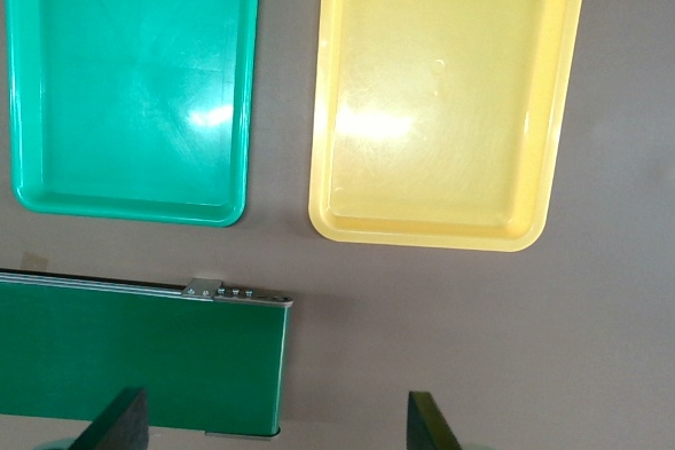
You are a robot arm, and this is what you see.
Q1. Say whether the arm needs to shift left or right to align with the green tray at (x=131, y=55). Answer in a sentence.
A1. From the hand's current position, the green tray at (x=131, y=55) is to the left.

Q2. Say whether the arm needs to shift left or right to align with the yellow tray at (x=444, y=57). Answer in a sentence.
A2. From the hand's current position, the yellow tray at (x=444, y=57) is to the right.

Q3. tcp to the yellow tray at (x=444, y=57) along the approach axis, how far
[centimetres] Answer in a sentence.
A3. The approach-axis offset between the TCP and the yellow tray at (x=444, y=57) is 34.6 centimetres.

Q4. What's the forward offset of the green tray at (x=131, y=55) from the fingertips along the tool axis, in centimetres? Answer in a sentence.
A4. Along the gripper's pointing direction, the green tray at (x=131, y=55) lies ahead of the fingertips by 34.3 centimetres.

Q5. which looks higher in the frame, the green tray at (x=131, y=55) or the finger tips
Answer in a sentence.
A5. The green tray at (x=131, y=55) is higher in the frame.

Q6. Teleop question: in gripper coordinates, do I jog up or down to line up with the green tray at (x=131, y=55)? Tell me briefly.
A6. It's up in the gripper's frame.

